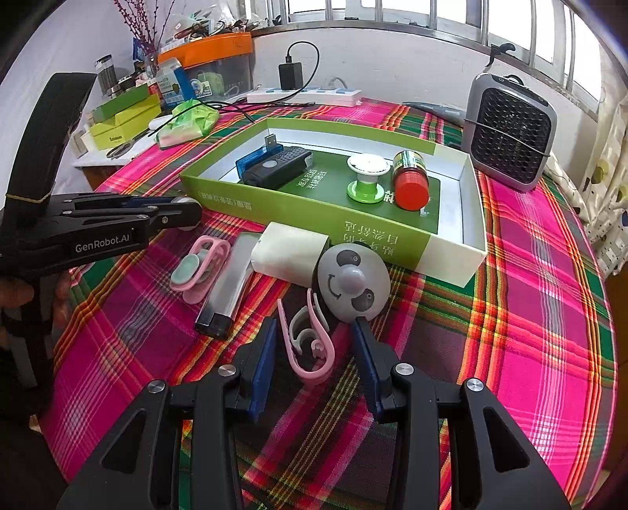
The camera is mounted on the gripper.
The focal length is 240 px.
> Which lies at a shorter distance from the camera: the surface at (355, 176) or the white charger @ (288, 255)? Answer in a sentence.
Checking the surface at (355, 176) against the white charger @ (288, 255), the one with less depth is the white charger @ (288, 255).
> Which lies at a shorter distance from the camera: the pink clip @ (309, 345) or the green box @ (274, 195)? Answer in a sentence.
Checking the pink clip @ (309, 345) against the green box @ (274, 195), the one with less depth is the pink clip.
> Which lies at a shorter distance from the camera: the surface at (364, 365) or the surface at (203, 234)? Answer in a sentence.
Checking the surface at (364, 365) against the surface at (203, 234), the one with less depth is the surface at (364, 365).
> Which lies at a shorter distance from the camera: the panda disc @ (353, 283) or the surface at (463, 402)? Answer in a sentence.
Checking the panda disc @ (353, 283) against the surface at (463, 402), the one with less depth is the surface at (463, 402).
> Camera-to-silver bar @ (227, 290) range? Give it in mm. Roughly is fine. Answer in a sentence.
In camera coordinates, the silver bar @ (227, 290) has a depth of 134 millimetres.
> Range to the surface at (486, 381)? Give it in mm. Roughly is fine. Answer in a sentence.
In this image, the depth of the surface at (486, 381) is roughly 97 millimetres.
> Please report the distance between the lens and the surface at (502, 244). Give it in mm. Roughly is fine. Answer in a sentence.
The distance between the lens and the surface at (502, 244) is 158 millimetres.
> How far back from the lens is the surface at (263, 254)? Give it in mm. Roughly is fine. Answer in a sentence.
The surface at (263, 254) has a depth from the camera of 137 millimetres.
